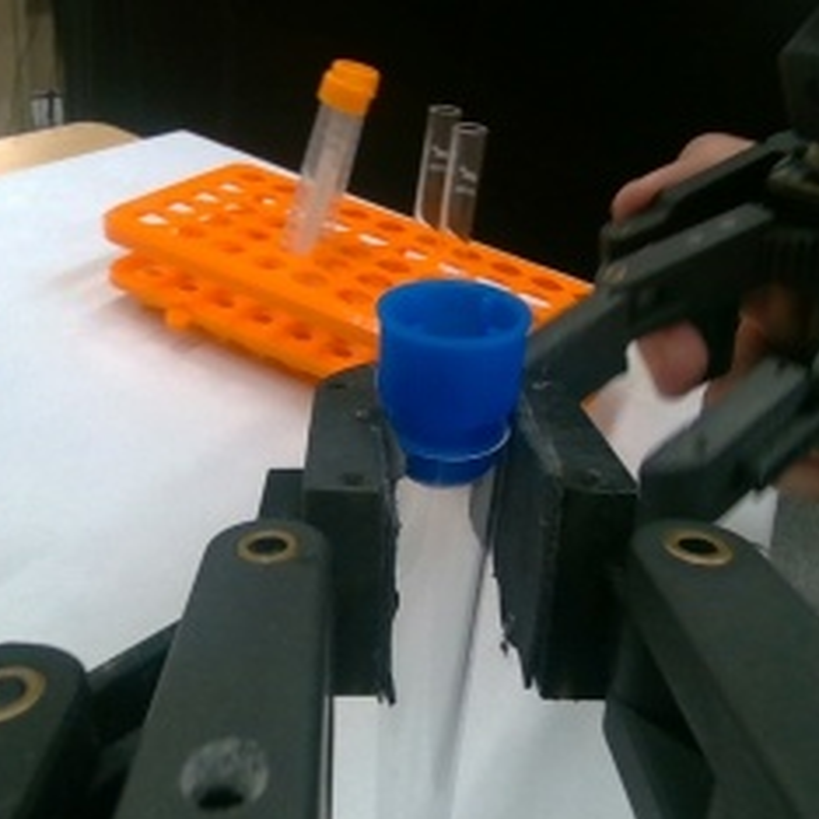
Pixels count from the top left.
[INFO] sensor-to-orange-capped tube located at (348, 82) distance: 320 mm
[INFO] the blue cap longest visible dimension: 26 mm
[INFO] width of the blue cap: 17 mm
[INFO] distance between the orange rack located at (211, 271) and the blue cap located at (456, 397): 278 mm
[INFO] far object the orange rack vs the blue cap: the orange rack
